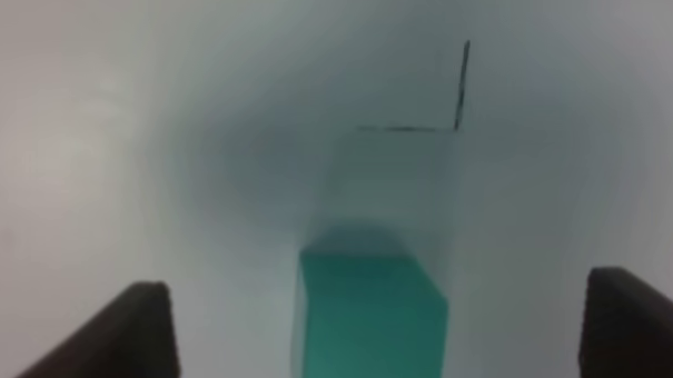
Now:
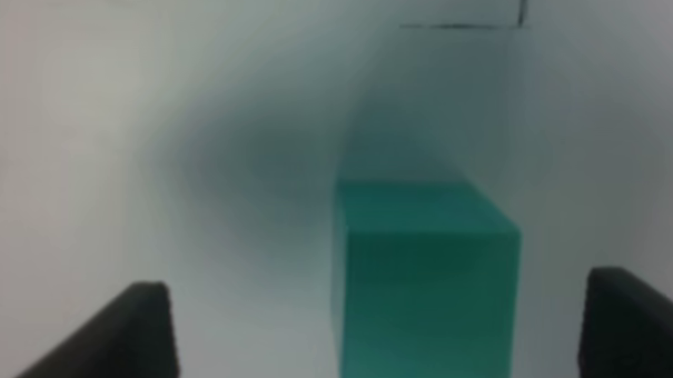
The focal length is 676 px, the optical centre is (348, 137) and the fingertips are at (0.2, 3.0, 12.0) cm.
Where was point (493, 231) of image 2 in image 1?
[426, 302]
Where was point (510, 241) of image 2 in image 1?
[439, 310]
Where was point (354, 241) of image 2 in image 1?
[315, 309]
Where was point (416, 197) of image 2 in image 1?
[366, 268]
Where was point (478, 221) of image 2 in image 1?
[415, 293]
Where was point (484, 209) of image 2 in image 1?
[421, 282]
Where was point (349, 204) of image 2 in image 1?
[311, 274]
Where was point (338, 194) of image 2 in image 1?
[302, 263]
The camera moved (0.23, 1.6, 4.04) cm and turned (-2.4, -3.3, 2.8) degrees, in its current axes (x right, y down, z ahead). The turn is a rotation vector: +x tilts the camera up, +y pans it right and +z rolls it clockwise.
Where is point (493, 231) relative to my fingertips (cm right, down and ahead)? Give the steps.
Match in image 1: (426, 302)
Lens distortion: small
With the camera's turn undone = (426, 302) rotated by (2.4, 3.3, -2.8) degrees = (472, 269)
Disparity in y = 269 − 231 = 38 px
Pixels from centre = 269 − 137 = 132 px
Depth = (focal length × move down − pixels from centre × move ahead) ÷ disparity = (676 × 1.6 − 132 × 4.04) ÷ 38 = (1081.6 − 533.28) ÷ 38 = 548.32 ÷ 38 = 14.4 cm
Right of the camera = (x − centre x) × depth ÷ focal length = (493 − 348) × 14.4 ÷ 676 = 3.1 cm
Down from the camera = (y − centre y) × depth ÷ focal length = (231 − 137) × 14.4 ÷ 676 = 2.0 cm
From the fingertips = (right, down, depth) − fingertips = (3.1, 2.0, 14.4) − (0.2, 3.0, 12.0) = (2.9, -1.0, 2.4) cm
Is that point where the fingertips would close? no
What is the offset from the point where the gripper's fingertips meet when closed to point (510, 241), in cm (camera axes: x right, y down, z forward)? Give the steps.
Match in image 1: (439, 310)
Lens distortion: small
With the camera's turn undone = (439, 310) rotated by (2.4, 3.3, -2.8) degrees = (486, 276)
Disparity in y = 276 − 241 = 35 px
Pixels from centre = 276 − 137 = 139 px
Depth = (focal length × move down − pixels from centre × move ahead) ÷ disparity = (676 × 1.6 − 139 × 4.04) ÷ 35 = (1081.6 − 561.56) ÷ 35 = 520.04 ÷ 35 = 14.9 cm
Right of the camera = (x − centre x) × depth ÷ focal length = (510 − 348) × 14.9 ÷ 676 = 3.6 cm
Down from the camera = (y − centre y) × depth ÷ focal length = (241 − 137) × 14.9 ÷ 676 = 2.3 cm
From the fingertips = (right, down, depth) − fingertips = (3.6, 2.3, 14.9) − (0.2, 3.0, 12.0) = (3.4, -0.7, 2.9) cm
Is that point where the fingertips would close? no
